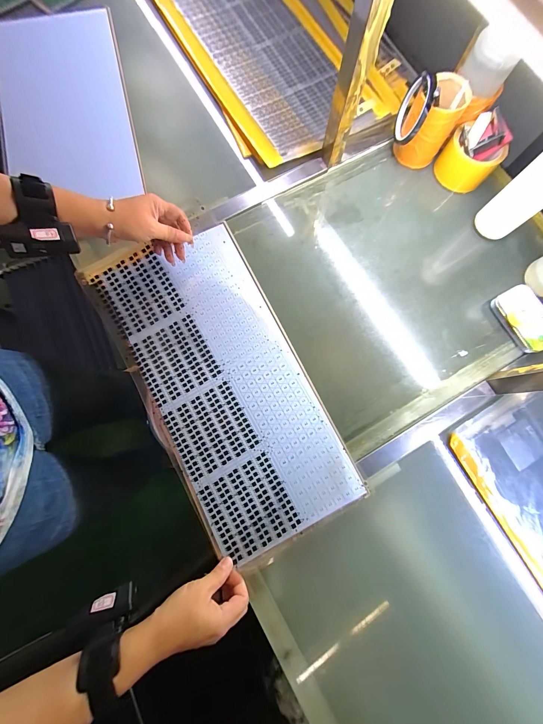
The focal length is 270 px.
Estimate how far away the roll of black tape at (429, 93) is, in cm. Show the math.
Edge pixels: (432, 73), (397, 143)
Actual span ≈ 13.6 cm
Span in the image = √((432 − 397)² + (143 − 73)²) = 78 px
Depth = focal length × actual span / span in the image = 270 × 13.6 / 78 = 47.1 cm
